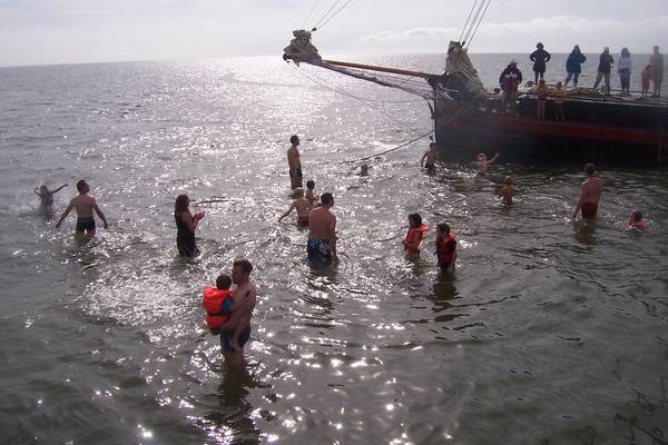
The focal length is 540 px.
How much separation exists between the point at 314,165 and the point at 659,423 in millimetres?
18597

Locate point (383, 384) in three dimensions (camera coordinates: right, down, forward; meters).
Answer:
(0.62, 2.02, 6.70)

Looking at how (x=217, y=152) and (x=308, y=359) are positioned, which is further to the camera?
(x=217, y=152)

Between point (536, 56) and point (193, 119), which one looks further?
point (193, 119)

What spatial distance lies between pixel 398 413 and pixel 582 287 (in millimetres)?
5056

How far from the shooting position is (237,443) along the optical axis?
5676 mm

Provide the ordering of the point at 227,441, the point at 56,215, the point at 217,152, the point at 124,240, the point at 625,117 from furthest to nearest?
1. the point at 217,152
2. the point at 625,117
3. the point at 56,215
4. the point at 124,240
5. the point at 227,441

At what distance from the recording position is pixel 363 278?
994 cm

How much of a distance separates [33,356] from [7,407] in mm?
1264

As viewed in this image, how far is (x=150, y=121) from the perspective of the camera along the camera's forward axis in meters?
43.0

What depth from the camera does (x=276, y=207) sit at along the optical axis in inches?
623

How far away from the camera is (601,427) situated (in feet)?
19.4

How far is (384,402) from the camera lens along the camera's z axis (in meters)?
6.36

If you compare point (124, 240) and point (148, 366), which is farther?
point (124, 240)

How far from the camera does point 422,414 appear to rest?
6.17 m

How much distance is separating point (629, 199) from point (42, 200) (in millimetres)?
16992

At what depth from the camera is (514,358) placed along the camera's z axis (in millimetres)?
7289

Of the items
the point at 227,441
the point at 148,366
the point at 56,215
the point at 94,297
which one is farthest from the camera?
the point at 56,215

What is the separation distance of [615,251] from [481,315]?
449 centimetres

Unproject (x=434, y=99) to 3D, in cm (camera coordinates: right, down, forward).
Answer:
(426, -520, 2267)

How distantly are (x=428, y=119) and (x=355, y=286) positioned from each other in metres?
36.1

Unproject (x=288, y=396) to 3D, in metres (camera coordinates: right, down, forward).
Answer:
(-0.54, 2.10, 6.46)

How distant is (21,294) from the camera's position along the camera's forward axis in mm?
9766
